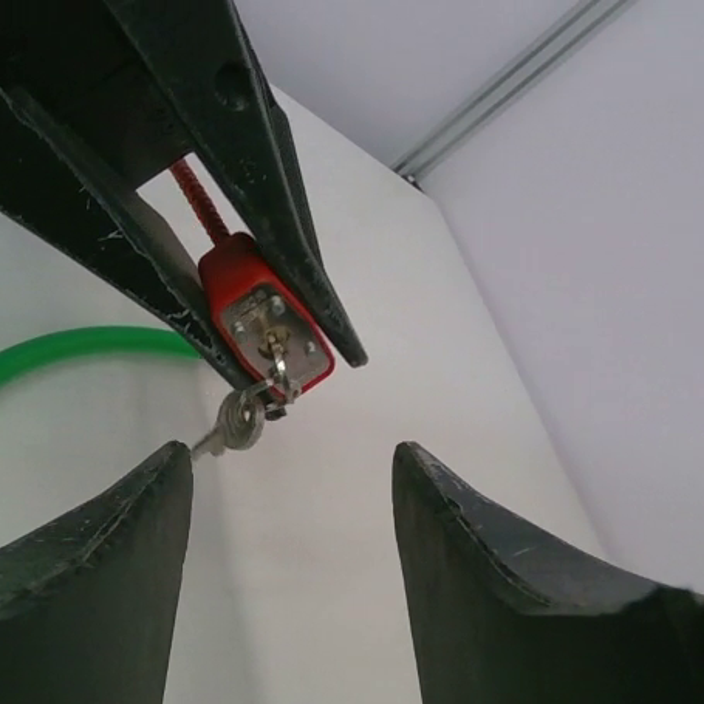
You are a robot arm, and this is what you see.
fingers to the key at pixel column 242, row 416 forward along the gripper's axis: 0.5 inches
